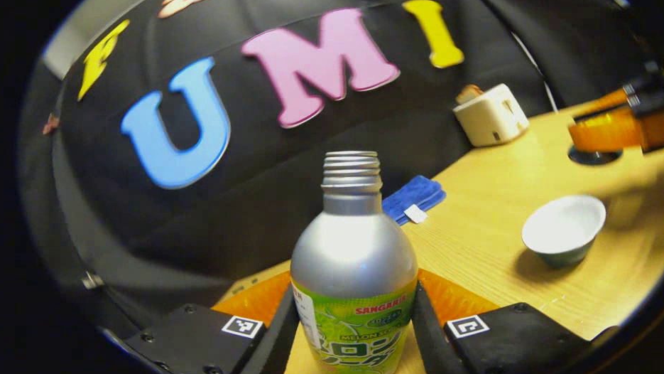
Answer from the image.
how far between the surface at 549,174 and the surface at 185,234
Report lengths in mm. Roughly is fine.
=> 877 millimetres
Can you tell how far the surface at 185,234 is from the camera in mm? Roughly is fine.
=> 547 millimetres
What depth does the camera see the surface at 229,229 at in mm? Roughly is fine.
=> 575 millimetres
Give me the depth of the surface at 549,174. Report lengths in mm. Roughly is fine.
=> 268 millimetres
